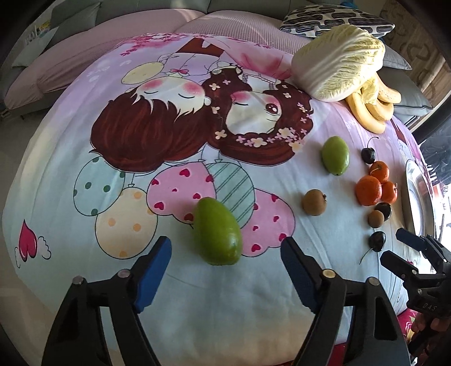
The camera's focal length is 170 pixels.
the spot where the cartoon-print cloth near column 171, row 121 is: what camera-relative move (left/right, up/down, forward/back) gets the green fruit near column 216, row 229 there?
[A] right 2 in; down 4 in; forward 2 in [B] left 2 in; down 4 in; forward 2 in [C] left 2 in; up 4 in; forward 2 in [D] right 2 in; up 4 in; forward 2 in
C
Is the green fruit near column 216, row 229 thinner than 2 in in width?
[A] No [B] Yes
B
